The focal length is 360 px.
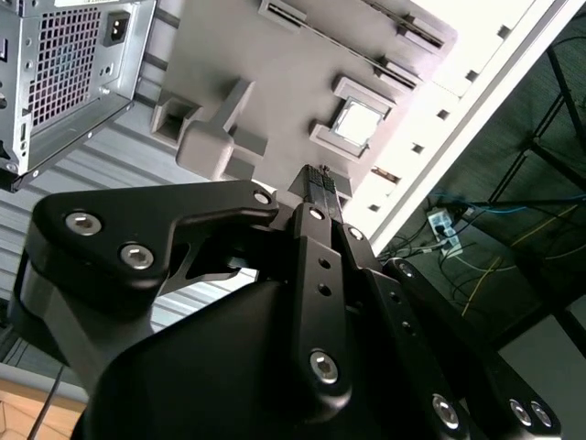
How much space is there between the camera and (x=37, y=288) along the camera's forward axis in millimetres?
73

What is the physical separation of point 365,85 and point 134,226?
29.7 cm

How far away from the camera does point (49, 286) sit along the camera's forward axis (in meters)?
0.071

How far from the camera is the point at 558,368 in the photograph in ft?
4.924

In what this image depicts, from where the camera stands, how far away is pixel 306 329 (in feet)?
0.233

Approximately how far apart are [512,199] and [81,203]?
58.71 inches

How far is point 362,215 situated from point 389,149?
0.083 m

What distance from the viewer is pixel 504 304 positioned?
1.612 m

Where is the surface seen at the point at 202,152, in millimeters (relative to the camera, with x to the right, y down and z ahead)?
(-55, -40, 221)

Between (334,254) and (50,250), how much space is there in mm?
69

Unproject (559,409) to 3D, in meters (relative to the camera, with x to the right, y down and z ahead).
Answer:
(1.074, 0.766, 1.439)

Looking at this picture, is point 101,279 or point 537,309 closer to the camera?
point 101,279

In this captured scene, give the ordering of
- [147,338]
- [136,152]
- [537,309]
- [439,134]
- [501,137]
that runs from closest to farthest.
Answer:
1. [147,338]
2. [439,134]
3. [136,152]
4. [501,137]
5. [537,309]

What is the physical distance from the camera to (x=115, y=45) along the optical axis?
11.64 inches

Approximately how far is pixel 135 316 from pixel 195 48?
304mm

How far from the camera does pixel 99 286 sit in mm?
67

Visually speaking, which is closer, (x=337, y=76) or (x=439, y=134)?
(x=337, y=76)

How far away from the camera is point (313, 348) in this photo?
0.068 m

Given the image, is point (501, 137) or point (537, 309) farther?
point (537, 309)

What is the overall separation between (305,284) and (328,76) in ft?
0.929

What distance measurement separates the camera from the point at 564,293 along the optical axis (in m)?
1.238

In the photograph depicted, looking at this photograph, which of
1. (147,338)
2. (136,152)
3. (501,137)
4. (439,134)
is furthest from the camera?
(501,137)

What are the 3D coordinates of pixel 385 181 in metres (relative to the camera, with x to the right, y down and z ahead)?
(0.101, -0.039, 0.390)
